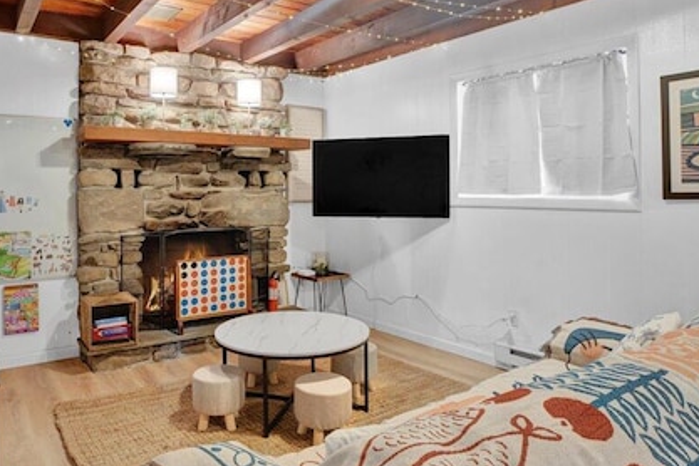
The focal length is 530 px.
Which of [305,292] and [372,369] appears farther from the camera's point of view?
[305,292]

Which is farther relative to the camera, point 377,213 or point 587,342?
point 377,213

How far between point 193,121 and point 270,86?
904 millimetres

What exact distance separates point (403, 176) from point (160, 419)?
239 centimetres

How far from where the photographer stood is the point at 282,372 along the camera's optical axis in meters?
3.62

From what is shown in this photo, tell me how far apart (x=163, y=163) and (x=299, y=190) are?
55.1 inches

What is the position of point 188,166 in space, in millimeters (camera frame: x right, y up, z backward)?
(-1334, 549, -4219)

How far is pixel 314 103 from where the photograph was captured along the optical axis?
516 cm

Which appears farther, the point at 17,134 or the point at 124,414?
the point at 17,134

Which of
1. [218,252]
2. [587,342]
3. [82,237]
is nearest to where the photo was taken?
[587,342]

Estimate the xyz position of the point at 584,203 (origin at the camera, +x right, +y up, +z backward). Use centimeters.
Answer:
(141, 19, -340)

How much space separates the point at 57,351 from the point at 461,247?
3.10 meters

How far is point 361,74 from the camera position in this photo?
4842 millimetres

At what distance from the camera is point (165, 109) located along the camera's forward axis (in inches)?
162

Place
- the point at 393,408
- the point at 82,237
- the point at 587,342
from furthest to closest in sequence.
the point at 82,237, the point at 393,408, the point at 587,342

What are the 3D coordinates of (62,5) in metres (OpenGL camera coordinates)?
(-2.01, 1.59, -3.41)

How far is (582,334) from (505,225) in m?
1.23

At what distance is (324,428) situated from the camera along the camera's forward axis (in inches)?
105

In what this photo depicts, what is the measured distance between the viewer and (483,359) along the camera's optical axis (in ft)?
13.2

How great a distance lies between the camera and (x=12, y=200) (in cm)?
348

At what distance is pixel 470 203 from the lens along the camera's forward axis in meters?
4.02

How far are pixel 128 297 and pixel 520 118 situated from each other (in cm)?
306

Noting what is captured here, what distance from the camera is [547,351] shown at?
282 centimetres
